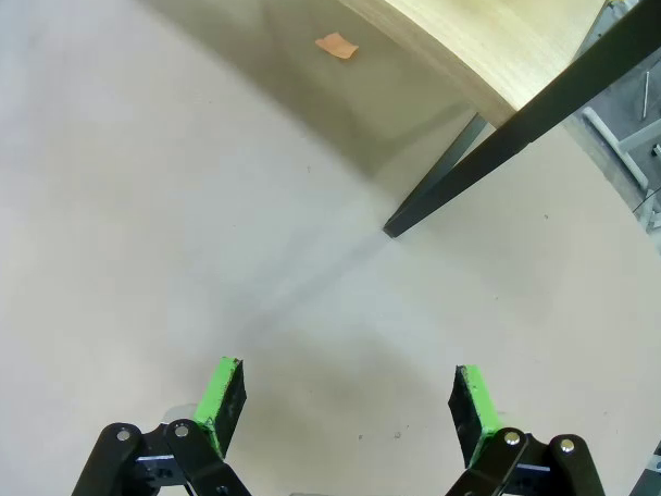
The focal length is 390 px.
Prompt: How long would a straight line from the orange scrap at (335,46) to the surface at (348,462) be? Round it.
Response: 31 cm

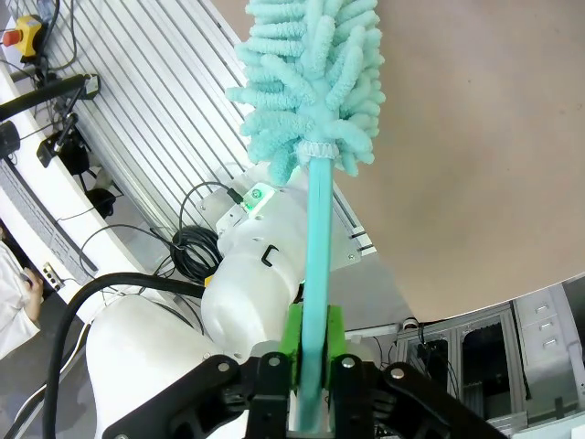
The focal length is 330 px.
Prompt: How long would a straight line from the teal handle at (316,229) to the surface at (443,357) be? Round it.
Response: 156 cm

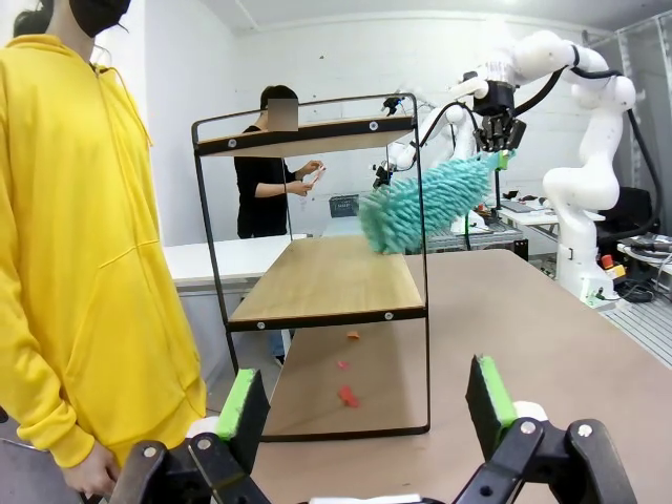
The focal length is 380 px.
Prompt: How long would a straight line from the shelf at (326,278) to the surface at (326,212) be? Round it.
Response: 326 cm

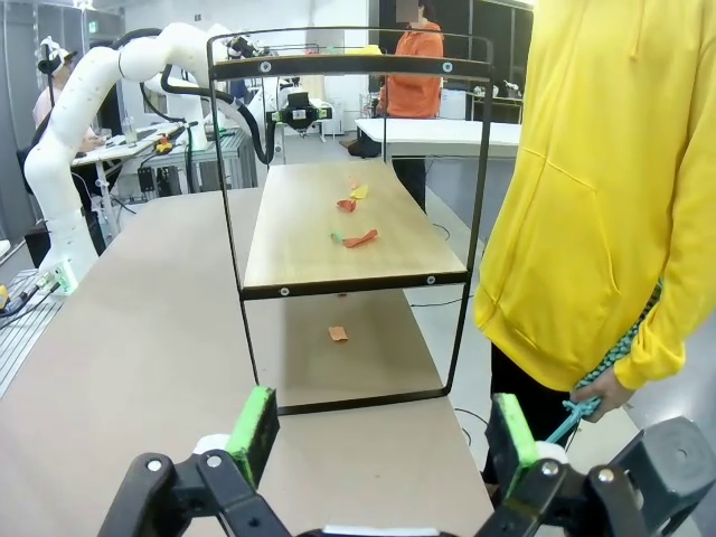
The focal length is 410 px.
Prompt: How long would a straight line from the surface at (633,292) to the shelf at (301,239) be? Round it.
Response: 44 cm

